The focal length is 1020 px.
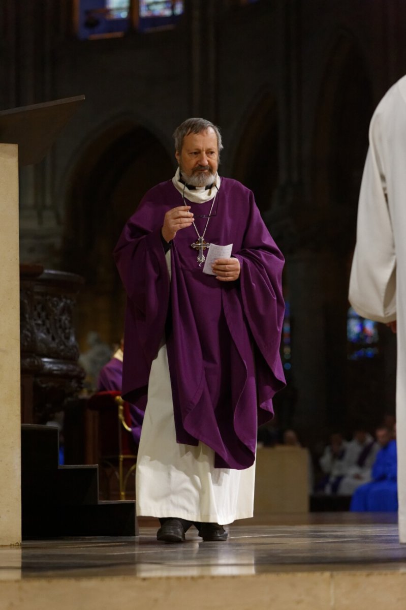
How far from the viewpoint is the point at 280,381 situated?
14.4ft

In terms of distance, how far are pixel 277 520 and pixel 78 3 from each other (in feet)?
51.8

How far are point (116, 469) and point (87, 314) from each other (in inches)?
546

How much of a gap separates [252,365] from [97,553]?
1273 mm

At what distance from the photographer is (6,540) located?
383 cm

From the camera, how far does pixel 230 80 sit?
19.0 m

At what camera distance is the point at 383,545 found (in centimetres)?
359

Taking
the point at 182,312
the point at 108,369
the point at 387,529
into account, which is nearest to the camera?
the point at 182,312

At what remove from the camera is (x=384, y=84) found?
16.2 metres

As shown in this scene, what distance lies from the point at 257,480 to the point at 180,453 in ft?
23.4

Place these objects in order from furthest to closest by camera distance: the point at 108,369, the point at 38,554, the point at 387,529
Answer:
1. the point at 108,369
2. the point at 387,529
3. the point at 38,554

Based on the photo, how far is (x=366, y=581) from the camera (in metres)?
2.43

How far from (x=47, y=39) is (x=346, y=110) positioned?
645cm

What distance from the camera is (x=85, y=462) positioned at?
8898 mm

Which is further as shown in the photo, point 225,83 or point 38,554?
point 225,83

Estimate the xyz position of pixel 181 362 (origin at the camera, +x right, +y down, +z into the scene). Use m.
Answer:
(-0.09, 0.24, 4.17)

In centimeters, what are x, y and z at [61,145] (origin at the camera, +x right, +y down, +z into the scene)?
(-287, -323, 2064)

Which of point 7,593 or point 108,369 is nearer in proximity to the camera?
point 7,593

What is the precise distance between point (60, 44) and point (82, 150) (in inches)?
85.5

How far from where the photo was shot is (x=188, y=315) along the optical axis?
169 inches

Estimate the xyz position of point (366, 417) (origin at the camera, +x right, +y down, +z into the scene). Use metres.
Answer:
(2.92, 2.01, 18.14)

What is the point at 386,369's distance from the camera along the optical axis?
15898mm

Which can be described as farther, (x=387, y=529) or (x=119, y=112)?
(x=119, y=112)
